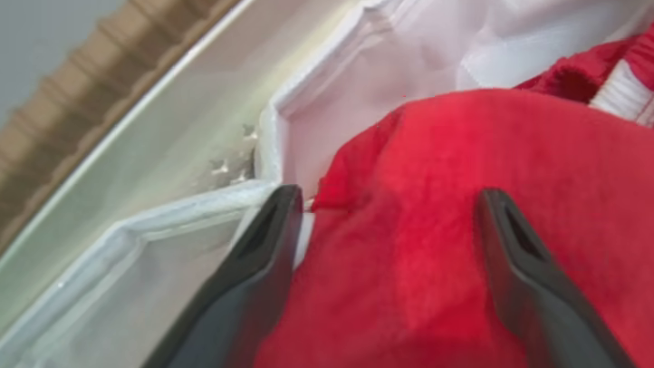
the white liner seen at [504, 0] depth value: 5.9 in
depth at the spot at [49, 63]: 9.4 in
the spot at [517, 306] camera range: 3.1 in
distance from the white liner seen at [504, 0] to the spot at [517, 306]: 4.6 in
the spot at [476, 6] or the spot at [553, 328] farther away: the spot at [476, 6]
